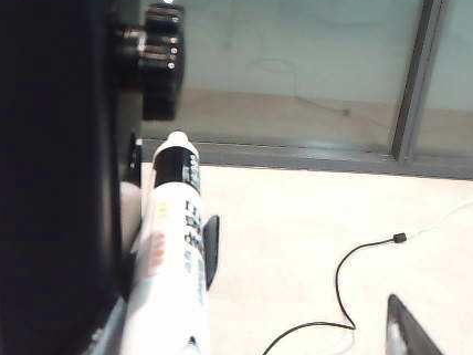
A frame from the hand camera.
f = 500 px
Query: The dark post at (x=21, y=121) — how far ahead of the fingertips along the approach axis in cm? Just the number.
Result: 0.5
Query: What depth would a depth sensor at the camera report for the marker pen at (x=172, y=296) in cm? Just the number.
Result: 10.0
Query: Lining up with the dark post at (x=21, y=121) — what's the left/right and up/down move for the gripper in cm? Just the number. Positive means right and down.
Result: -3.7, -3.7
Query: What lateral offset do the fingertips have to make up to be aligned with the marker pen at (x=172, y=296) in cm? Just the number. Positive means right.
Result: -1.7
